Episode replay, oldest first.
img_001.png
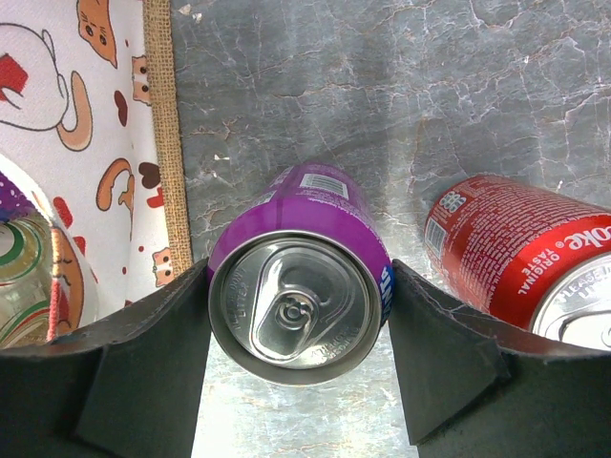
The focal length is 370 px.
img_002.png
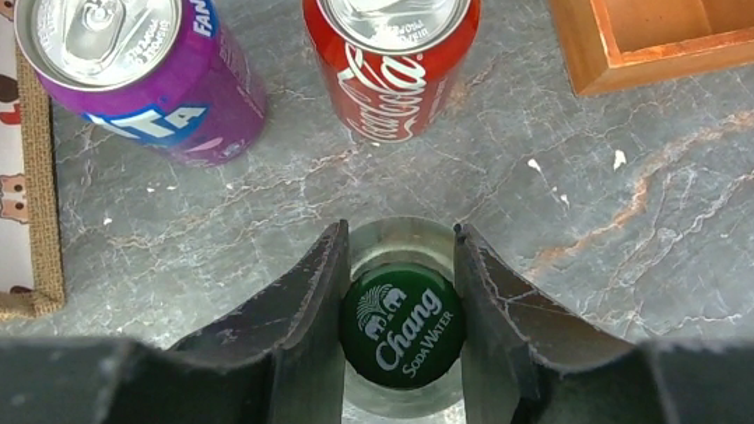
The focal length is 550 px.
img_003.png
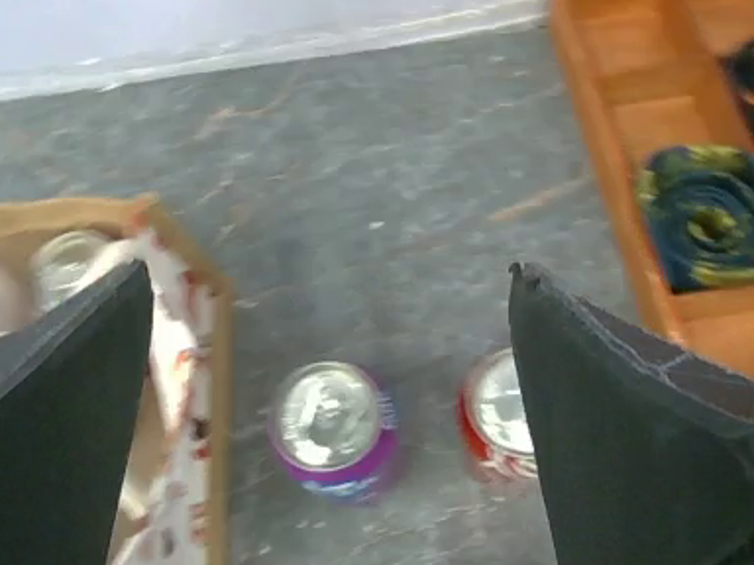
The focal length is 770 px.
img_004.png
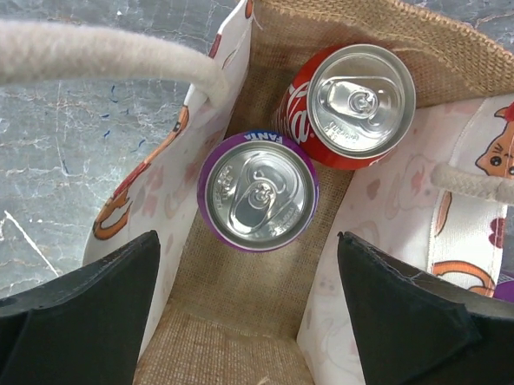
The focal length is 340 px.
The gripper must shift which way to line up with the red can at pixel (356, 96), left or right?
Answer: right
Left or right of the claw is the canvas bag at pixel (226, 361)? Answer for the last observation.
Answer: left
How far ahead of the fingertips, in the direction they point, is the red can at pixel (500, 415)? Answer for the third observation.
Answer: 2.8 inches
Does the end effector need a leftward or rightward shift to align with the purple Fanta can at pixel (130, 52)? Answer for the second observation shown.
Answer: left
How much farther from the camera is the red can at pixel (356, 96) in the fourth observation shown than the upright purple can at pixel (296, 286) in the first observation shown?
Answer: 2.0 inches
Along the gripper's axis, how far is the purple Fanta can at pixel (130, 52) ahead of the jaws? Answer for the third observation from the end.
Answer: 2.5 inches
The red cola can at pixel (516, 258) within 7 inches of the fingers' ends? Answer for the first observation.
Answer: yes
